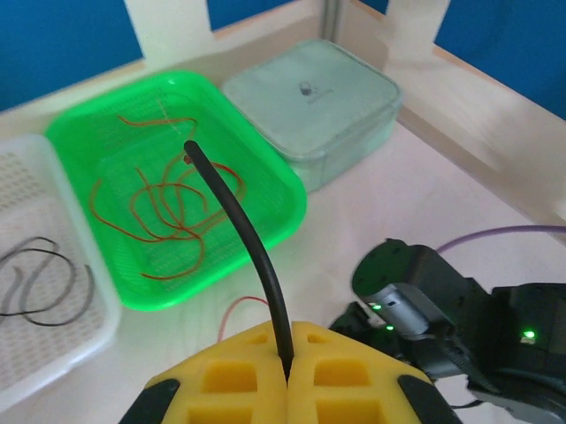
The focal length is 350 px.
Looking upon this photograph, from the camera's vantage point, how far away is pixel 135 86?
562 millimetres

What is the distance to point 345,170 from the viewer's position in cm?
59.7

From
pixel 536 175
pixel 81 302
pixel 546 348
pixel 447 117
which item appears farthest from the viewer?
pixel 447 117

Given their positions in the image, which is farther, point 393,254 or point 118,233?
point 118,233

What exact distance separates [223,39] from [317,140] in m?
0.28

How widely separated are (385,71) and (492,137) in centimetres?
24.9

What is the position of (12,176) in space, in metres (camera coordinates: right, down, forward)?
(-0.399, -0.052, 0.507)

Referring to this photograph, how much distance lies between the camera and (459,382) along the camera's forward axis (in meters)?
0.42

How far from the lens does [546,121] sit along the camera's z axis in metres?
0.52

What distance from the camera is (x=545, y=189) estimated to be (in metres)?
0.57

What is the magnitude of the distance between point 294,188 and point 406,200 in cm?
21.7

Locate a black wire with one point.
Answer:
(240, 213)

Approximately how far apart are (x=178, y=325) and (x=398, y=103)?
47.8 cm

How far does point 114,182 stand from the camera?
0.57 metres

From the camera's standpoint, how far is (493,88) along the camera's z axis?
55.6cm

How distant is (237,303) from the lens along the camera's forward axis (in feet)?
1.54

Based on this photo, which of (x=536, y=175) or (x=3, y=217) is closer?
(x=3, y=217)

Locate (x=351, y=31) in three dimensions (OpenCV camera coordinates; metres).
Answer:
(0.143, -0.380, 0.728)
